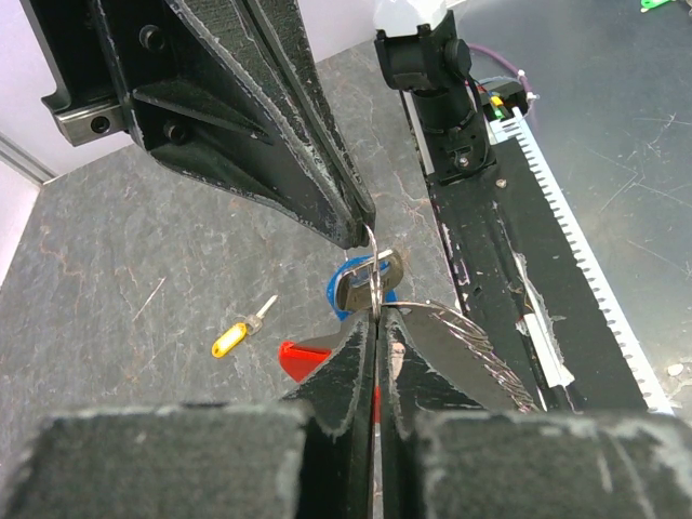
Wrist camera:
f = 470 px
I'm trying to figure out if point (13, 149) or the yellow-capped key is closer to the camera. Which? Reply in plain English.

Of point (13, 149) and the yellow-capped key, the one in front from the camera's view is the yellow-capped key.

In this image, which is closer: point (517, 345) or point (354, 45)? Reply in plain English.

Between point (354, 45) and point (517, 345), the nearer to the camera turns out to be point (517, 345).

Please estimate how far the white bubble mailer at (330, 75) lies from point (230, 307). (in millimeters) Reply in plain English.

I can't spot any white bubble mailer.

Depth reading at point (180, 369) in millimeters? Reply in plain English.

In camera coordinates, point (180, 369) has a depth of 550 millimetres.

